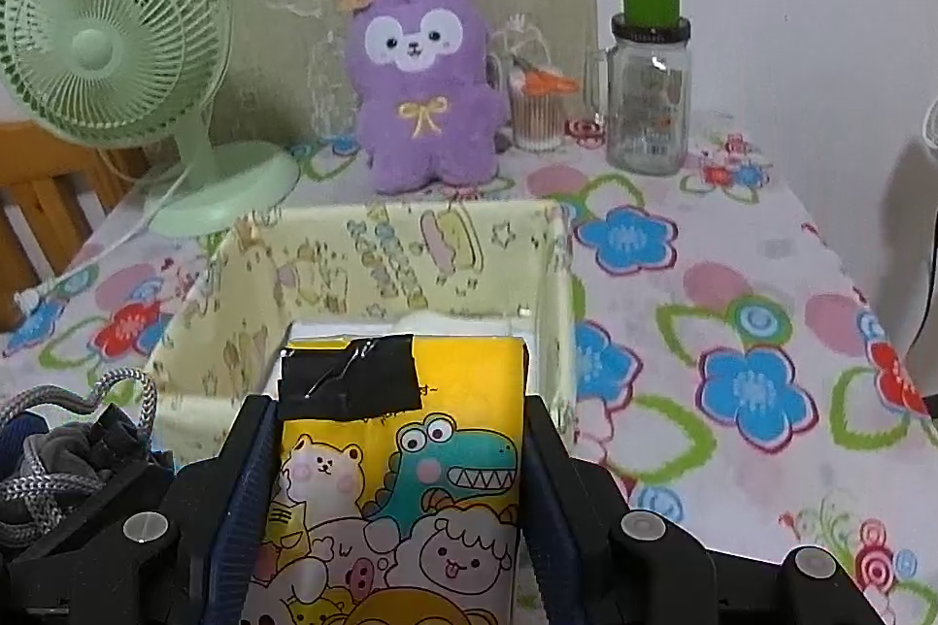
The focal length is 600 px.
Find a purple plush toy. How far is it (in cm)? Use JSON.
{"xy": [432, 115], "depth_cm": 51.5}
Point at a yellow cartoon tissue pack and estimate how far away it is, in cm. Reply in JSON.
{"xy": [384, 583], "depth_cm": 9.0}
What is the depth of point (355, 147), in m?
0.651
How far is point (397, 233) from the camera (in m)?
0.351
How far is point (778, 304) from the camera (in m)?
0.356
